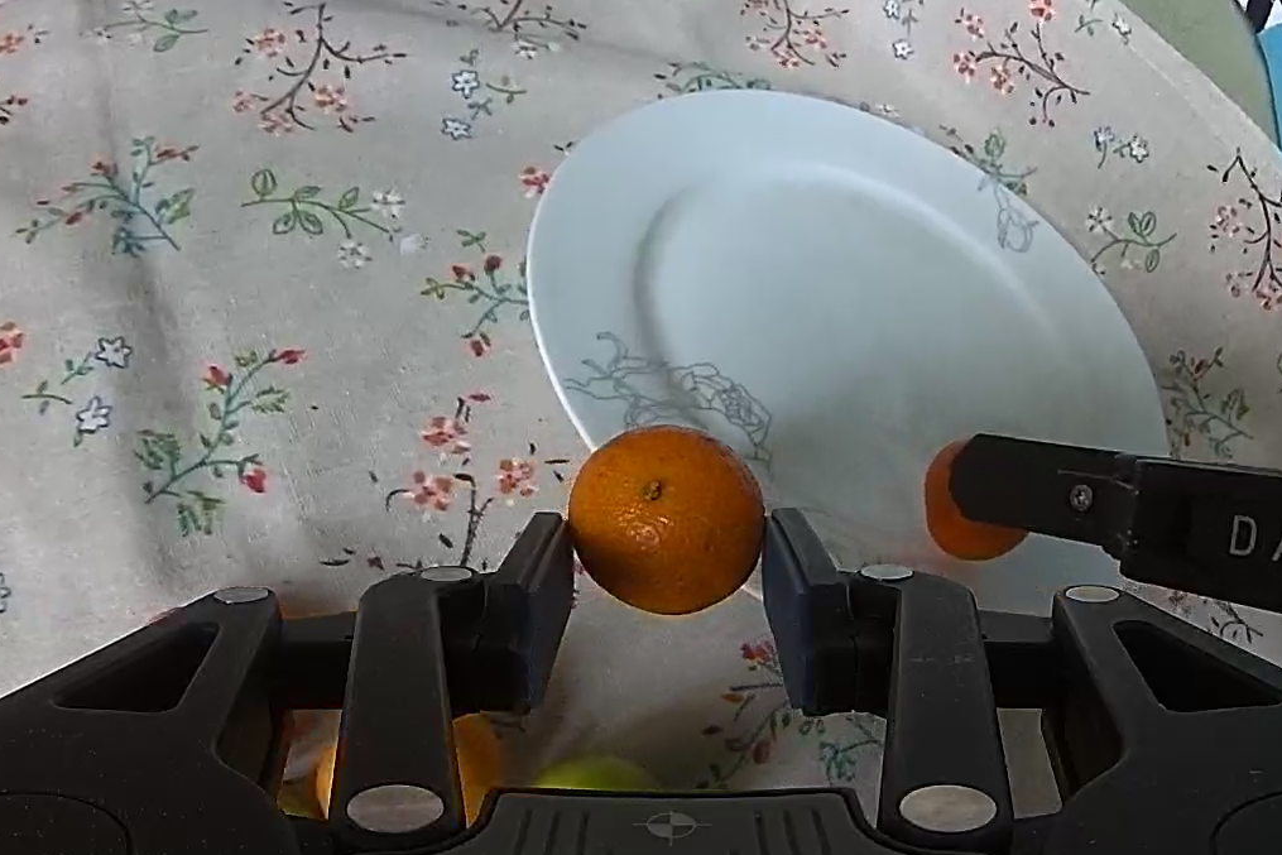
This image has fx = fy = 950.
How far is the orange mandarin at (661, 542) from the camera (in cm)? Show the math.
Actual size ≈ 3.0 cm
Edge pixels: (650, 613), (679, 427)
Size in the image = √((679 - 650)² + (613 - 427)²) = 188 px
Distance = focal length · actual size / size in the image = 950 · 3.0 / 188 = 15.2 cm
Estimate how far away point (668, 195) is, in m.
0.286
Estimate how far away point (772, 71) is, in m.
0.364
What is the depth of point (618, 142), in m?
0.286
